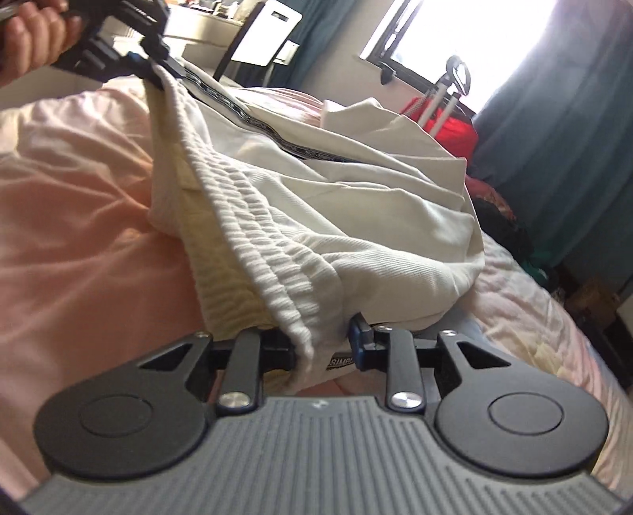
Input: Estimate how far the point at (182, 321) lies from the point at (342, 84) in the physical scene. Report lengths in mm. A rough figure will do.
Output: Somewhere around 1875 millimetres.
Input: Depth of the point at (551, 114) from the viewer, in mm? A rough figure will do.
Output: 1103 millimetres or so.
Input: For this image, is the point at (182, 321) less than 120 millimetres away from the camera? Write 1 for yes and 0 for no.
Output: 0
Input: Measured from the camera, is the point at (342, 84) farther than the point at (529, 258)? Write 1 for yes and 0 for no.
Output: 1
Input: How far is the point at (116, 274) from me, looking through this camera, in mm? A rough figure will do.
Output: Around 164 millimetres.
